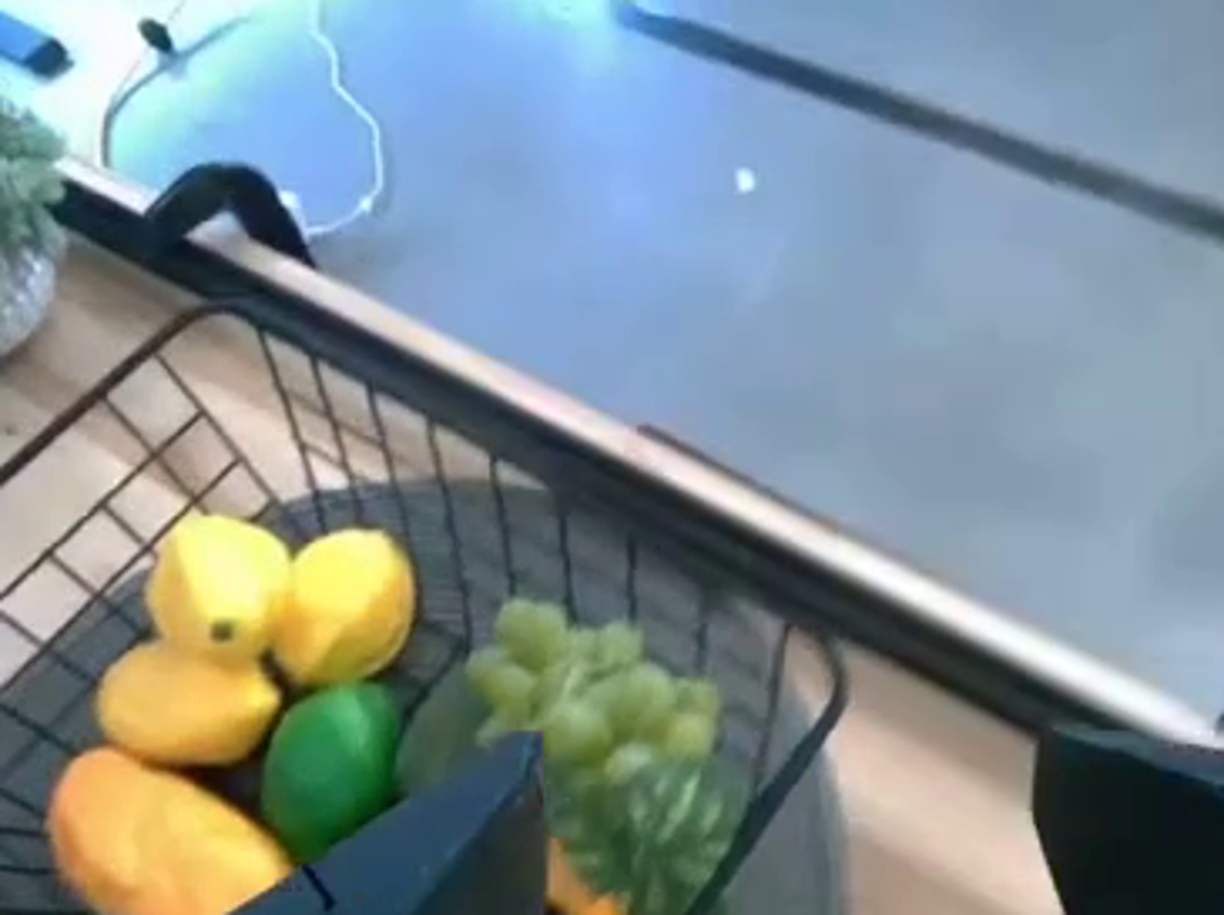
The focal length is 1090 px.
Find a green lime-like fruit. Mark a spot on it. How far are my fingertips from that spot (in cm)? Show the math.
Where the fingertips would meet: pixel (806, 772), depth: about 10.9 cm
Green lime-like fruit: pixel (337, 732), depth: about 39.7 cm
Ahead = object depth - fingertip depth = 39.7 - 10.9 = 28.8 cm
Right of the fingertips: about -14.3 cm
Down from the fingertips: about 3.5 cm
Distance = sqrt(ahead^2 + right^2 + down^2) = sqrt(28.8^2 + (-14.3)^2 + 3.5^2) = 32.3 cm
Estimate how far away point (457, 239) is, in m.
1.813
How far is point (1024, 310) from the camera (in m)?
1.671
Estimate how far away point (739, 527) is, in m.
0.472
